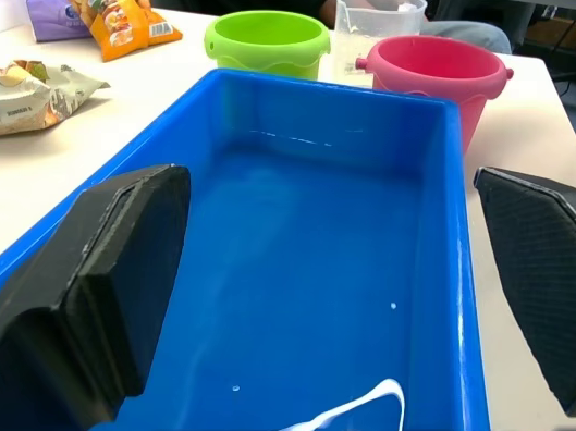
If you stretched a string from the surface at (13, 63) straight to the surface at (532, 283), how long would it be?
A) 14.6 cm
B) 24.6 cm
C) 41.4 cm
C)
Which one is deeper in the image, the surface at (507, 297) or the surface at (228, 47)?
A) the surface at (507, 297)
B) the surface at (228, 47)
B)
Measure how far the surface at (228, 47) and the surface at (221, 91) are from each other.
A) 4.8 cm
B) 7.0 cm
A)
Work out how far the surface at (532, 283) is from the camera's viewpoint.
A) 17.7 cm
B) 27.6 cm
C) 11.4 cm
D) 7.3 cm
D)
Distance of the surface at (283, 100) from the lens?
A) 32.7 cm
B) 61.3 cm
A)
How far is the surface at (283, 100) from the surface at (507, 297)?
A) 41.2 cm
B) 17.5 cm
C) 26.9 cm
C)
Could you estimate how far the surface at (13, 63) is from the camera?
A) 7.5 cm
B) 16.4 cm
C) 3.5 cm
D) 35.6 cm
D)
